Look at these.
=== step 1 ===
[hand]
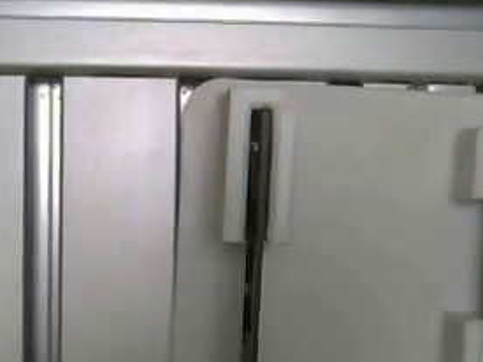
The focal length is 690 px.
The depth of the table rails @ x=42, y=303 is 17.9 cm.
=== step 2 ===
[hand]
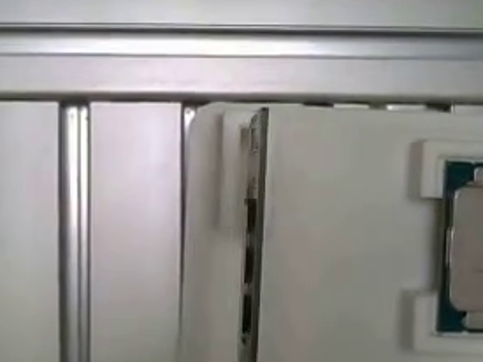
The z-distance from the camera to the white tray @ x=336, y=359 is 21.9 cm.
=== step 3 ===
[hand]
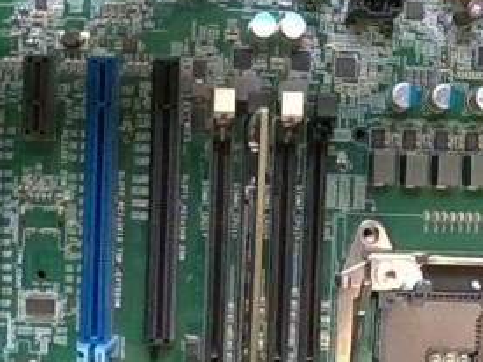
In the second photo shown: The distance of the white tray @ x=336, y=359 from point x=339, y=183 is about 5.6 cm.
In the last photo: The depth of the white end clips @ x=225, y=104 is 20.9 cm.
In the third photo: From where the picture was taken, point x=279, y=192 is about 22.5 cm away.
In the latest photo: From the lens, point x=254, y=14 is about 22.9 cm away.
